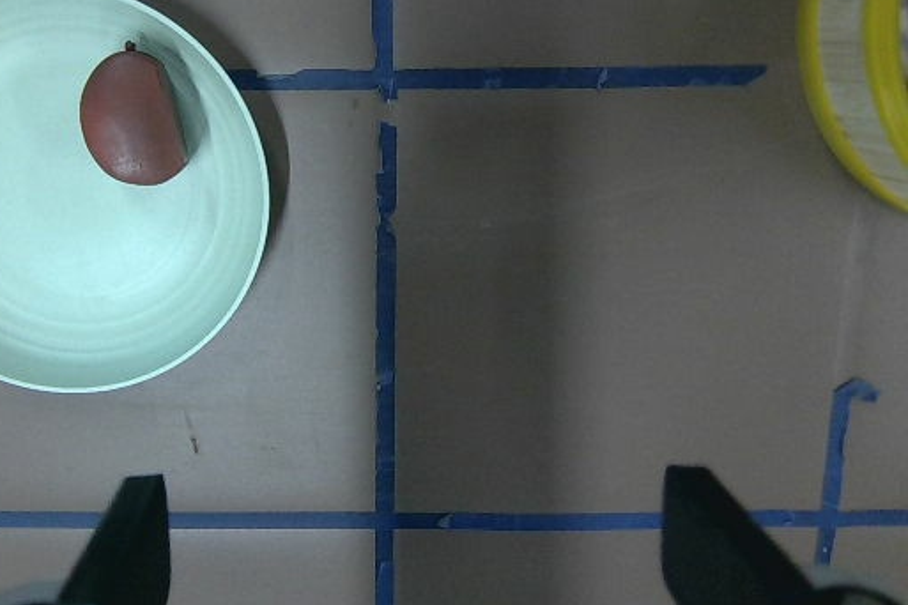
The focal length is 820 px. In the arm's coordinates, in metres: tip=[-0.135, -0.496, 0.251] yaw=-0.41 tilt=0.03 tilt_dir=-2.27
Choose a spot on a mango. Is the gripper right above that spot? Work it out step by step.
Mango: at (135, 115)
Going straight down, the gripper lands at: (379, 239)
Gap right in the image ~ -0.109 m
Gap up in the image ~ 0.067 m
Image right, in the arm's axes = (cos(yaw), sin(yaw)) = (cos(-0.41), sin(-0.41)) = (0.917, -0.399)
Image up, in the arm's axes = (-sin(yaw), cos(yaw)) = (0.399, 0.917)
Move = gap right * image right + gap up * image up = -0.109 * (0.917, -0.399) + 0.067 * (0.399, 0.917) = (-0.073, 0.105) m
Target = tip + move = (-0.135, -0.496) + (-0.073, 0.105) = (-0.208, -0.391) m
Distance to move = sqrt((-0.073)**2 + 0.105**2) = 0.128 m
Lined up (within 0.02 m)? 0.128 >= 0.02, so no
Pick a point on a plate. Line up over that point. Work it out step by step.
Plate: at (43, 269)
Going straight down, the gripper lands at: (379, 239)
Gap right in the image ~ -0.173 m
Gap up in the image ~ -0.012 m
Image right, in the arm's axes = (cos(yaw), sin(yaw)) = (cos(-0.41), sin(-0.41)) = (0.917, -0.399)
Image up, in the arm's axes = (-sin(yaw), cos(yaw)) = (0.399, 0.917)
Move = gap right * image right + gap up * image up = -0.173 * (0.917, -0.399) + (-0.012) * (0.399, 0.917) = (-0.163, 0.058) m
Target = tip + move = (-0.135, -0.496) + (-0.163, 0.058) = (-0.298, -0.438) m
Distance to move = sqrt((-0.163)**2 + 0.058**2) = 0.173 m
Lined up to begin with (within 0.02 m)? 0.173 >= 0.02, so no
